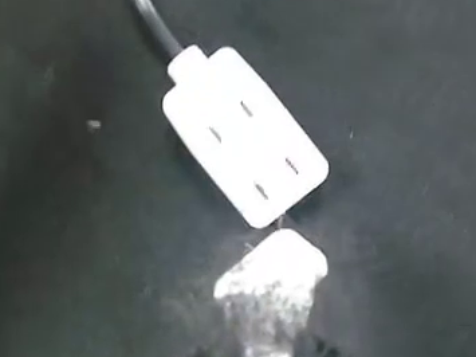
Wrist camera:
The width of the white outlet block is 0.03 metres.
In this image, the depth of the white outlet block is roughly 0.19 metres.
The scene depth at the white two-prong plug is 0.12 metres.
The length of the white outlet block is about 0.06 metres.
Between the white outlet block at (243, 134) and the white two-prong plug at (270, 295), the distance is 0.09 metres.
